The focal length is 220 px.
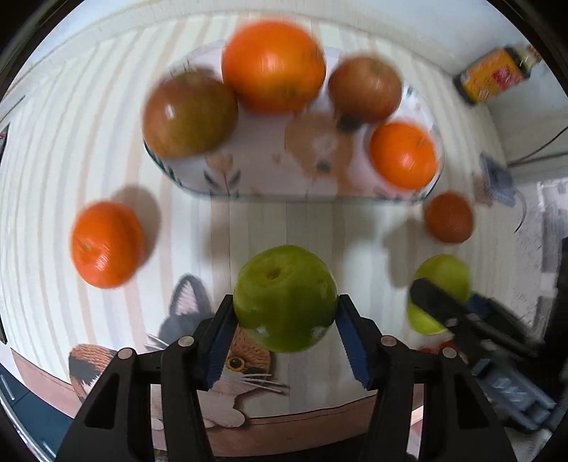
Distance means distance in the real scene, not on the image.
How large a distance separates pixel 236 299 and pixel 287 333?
0.03 metres

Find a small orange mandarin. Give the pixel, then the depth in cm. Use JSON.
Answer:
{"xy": [106, 243], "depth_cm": 11.3}

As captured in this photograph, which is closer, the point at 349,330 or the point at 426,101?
the point at 349,330

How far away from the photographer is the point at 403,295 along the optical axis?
0.693 feet

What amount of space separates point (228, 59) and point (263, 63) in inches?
1.19

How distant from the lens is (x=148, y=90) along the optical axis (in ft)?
0.51

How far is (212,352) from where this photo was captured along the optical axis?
7.0cm

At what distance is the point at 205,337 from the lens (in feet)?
0.25

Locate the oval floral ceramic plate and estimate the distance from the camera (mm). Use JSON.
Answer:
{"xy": [263, 181], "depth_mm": 174}

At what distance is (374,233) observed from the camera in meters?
0.20

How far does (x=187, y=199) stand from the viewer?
6.66 inches

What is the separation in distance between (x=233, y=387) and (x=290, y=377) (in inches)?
2.34

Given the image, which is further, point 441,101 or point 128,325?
point 441,101

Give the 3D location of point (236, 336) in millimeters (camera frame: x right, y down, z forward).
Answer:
(-44, 85, 178)

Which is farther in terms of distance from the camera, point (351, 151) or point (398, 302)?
point (398, 302)

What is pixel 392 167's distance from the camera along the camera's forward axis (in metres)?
0.15

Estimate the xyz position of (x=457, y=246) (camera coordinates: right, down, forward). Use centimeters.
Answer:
(23.6, 0.7, 23.1)

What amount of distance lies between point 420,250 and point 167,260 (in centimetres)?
26.0

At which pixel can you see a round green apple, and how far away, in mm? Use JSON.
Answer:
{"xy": [285, 297], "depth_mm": 92}

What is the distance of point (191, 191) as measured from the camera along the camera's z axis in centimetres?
16.3
